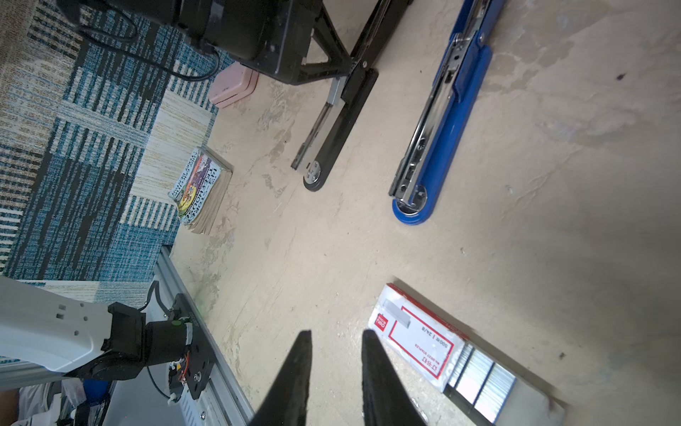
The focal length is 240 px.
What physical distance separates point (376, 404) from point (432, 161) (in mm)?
182

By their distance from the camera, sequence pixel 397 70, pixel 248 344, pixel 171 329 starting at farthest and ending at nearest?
pixel 171 329 > pixel 248 344 > pixel 397 70

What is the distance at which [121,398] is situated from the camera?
582mm

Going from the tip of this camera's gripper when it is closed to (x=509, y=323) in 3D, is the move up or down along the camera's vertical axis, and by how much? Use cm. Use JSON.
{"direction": "down", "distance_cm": 1.9}

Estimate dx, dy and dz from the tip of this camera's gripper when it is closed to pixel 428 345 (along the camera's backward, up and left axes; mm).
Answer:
(-82, -42, -68)

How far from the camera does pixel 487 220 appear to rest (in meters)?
0.179

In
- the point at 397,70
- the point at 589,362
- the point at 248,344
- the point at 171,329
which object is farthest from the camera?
the point at 171,329

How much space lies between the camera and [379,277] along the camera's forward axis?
22.5 centimetres

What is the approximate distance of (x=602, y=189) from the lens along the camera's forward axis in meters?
0.144

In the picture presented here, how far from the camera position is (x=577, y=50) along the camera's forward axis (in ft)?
0.542

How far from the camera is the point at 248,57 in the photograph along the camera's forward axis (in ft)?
0.612

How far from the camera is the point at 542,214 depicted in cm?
15.9

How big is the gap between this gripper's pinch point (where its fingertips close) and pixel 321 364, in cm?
18.0

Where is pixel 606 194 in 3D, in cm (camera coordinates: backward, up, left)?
(-14.3, 0.9, -16.1)

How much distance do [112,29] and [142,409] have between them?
73.7 cm

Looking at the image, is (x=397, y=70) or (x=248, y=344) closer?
(x=397, y=70)

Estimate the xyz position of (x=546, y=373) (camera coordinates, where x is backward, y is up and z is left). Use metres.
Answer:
(-0.142, -0.091, -0.125)

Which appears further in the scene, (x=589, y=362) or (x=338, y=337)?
(x=338, y=337)

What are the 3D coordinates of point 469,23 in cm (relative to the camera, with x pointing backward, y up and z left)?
(-19.6, 14.4, -10.9)

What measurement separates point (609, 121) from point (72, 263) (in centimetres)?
87.7

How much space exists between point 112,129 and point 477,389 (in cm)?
75.2

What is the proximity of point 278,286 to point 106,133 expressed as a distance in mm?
541

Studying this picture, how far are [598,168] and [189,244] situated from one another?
2.051 ft

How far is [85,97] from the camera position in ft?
1.602

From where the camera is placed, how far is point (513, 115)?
0.182 m

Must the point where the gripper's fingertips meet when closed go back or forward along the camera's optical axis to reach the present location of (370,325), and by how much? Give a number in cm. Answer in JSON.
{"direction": "forward", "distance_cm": 11.3}
